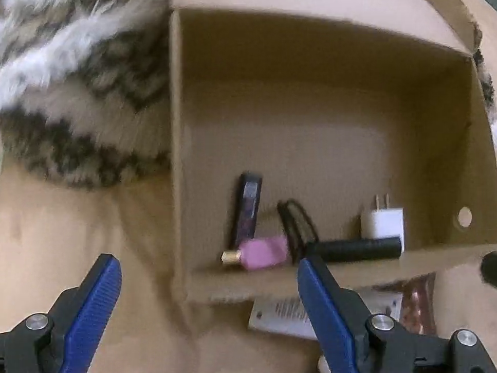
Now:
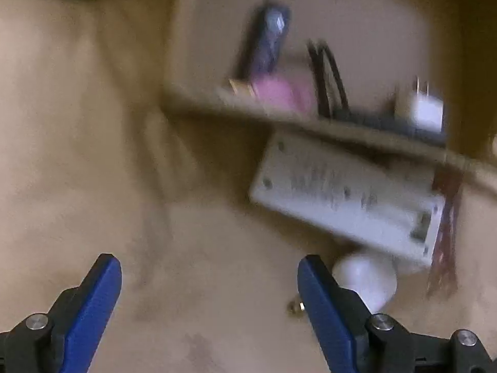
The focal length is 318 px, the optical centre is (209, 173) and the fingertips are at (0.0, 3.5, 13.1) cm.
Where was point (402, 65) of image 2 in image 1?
[364, 183]
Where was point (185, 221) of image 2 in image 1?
[207, 346]
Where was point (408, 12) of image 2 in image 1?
[364, 130]
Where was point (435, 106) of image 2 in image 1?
[395, 214]
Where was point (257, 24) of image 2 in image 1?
[238, 195]
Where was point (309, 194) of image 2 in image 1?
[291, 317]
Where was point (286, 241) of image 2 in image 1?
[281, 348]
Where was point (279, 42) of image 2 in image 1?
[256, 206]
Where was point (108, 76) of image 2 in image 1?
[136, 253]
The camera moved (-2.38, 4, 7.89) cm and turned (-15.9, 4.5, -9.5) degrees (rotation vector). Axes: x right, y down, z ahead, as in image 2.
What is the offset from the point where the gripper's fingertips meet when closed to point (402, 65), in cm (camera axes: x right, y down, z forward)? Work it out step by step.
Match in image 1: (364, 183)
Lens distortion: too large to triangulate
Depth ≈ 20.7 cm
Right of the camera ≈ 15.2 cm
Down from the camera ≈ -8.6 cm
From the fingertips = (right, down, depth) − fingertips = (15.2, -8.6, 20.7) − (0.0, 3.5, 13.1) = (15.2, -12.1, 7.6) cm
If I closed now, would that point be between the fingertips? no
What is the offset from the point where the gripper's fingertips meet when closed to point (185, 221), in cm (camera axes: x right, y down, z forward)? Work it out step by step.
Match in image 1: (207, 346)
Lens distortion: too large to triangulate
Depth ≈ 16.5 cm
Right of the camera = (x − centre x) × depth ÷ focal length = (185 − 209) × 16.5 ÷ 318 = -1.2 cm
Down from the camera = (y − centre y) × depth ÷ focal length = (221 − 173) × 16.5 ÷ 318 = 2.5 cm
From the fingertips = (right, down, depth) − fingertips = (-1.2, 2.5, 16.5) − (0.0, 3.5, 13.1) = (-1.2, -1.0, 3.4) cm
If I closed now, would that point be between the fingertips? no
